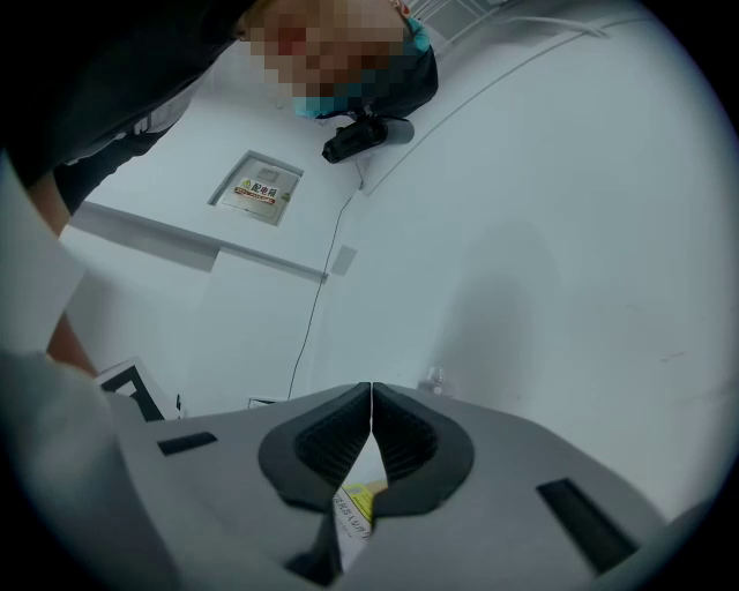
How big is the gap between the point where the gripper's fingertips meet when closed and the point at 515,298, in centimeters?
36.5

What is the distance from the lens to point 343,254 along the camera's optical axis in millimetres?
1051

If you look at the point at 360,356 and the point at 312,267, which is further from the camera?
the point at 312,267

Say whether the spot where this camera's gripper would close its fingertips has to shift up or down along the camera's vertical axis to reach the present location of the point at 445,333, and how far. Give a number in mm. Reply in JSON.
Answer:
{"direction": "down", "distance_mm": 44}

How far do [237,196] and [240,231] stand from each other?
0.928 feet

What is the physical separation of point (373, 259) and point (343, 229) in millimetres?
418

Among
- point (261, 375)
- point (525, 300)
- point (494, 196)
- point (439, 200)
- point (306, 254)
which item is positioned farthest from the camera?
point (306, 254)

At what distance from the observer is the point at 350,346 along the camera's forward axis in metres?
0.803

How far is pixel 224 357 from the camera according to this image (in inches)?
29.05

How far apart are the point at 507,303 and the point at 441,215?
37.2 cm

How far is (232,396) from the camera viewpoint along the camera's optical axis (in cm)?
71.7

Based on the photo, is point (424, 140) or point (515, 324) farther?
point (424, 140)

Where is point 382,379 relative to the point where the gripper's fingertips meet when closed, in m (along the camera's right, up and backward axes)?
(0.048, -0.236, -0.465)

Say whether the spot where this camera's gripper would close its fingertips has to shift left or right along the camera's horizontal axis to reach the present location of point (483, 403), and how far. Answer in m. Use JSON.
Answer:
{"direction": "right", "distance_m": 0.241}

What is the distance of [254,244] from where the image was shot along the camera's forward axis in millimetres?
861

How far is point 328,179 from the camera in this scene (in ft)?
3.928

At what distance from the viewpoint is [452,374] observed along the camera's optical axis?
1.241ft

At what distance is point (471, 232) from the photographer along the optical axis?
426 millimetres

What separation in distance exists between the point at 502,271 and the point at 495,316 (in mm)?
103

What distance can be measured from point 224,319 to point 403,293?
0.924m

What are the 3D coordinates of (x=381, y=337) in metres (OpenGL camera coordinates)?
(0.040, -0.156, -0.642)

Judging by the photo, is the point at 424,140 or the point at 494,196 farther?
the point at 424,140

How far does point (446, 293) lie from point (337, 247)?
796 mm

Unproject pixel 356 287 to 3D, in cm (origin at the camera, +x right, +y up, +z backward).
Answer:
(-8.0, 4.4, -92.5)

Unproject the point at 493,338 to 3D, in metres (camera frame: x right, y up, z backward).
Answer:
(0.261, -0.091, -0.320)

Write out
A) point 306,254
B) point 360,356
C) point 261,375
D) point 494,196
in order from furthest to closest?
1. point 306,254
2. point 261,375
3. point 360,356
4. point 494,196

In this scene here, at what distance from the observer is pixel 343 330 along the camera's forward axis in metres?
0.900
